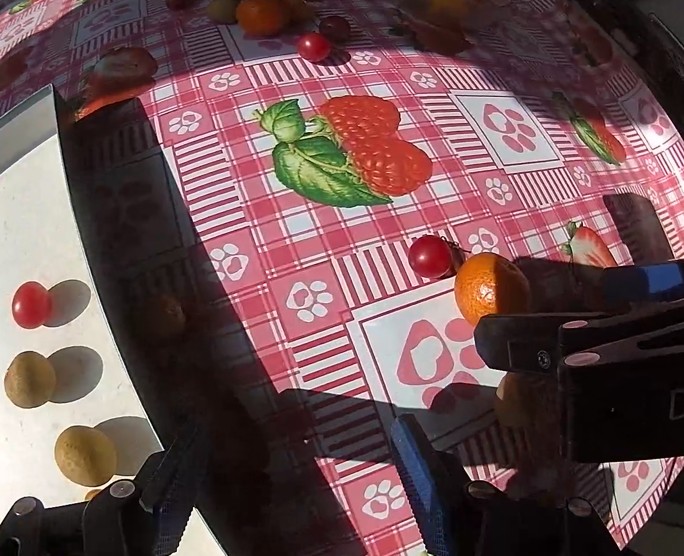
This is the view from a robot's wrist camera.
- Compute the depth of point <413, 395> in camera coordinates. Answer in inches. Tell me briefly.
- Depth: 5.8in.
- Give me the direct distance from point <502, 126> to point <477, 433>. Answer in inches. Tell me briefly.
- Just about 7.8in.
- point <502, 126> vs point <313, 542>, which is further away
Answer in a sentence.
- It would be point <502, 126>.
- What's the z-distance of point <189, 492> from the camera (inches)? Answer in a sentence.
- Point <189, 492> sits about 3.0in away.
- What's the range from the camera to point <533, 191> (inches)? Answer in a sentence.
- I'd say 7.9in.
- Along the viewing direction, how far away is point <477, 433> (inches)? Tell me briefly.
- Depth: 5.8in.
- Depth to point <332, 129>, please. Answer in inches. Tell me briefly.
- Close to 7.3in.
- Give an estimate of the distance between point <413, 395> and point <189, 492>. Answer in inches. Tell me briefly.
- About 4.0in, straight-line.
